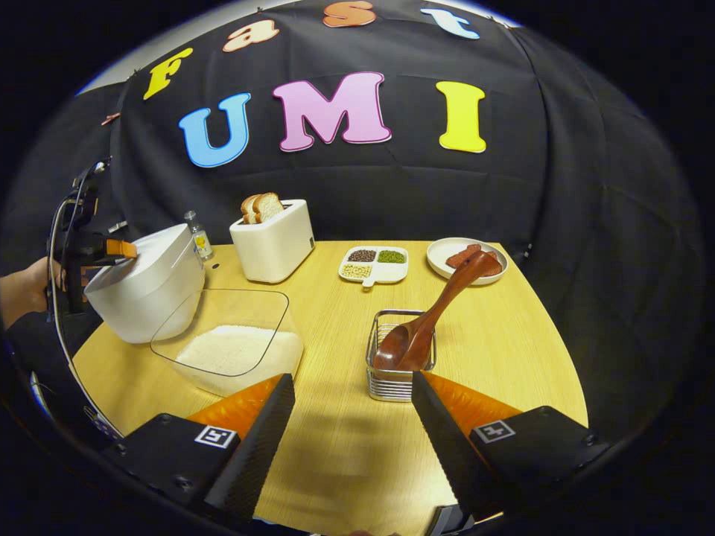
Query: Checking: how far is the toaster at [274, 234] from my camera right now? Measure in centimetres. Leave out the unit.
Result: 50.0
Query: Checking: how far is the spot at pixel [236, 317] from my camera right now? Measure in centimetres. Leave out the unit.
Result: 37.4
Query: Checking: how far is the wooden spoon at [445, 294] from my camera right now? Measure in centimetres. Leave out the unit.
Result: 25.4
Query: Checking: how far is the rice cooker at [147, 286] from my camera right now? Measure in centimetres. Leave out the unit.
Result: 28.9
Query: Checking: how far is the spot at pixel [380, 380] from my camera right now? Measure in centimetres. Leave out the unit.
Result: 24.6
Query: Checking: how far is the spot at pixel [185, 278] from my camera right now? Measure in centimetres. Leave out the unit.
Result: 41.0
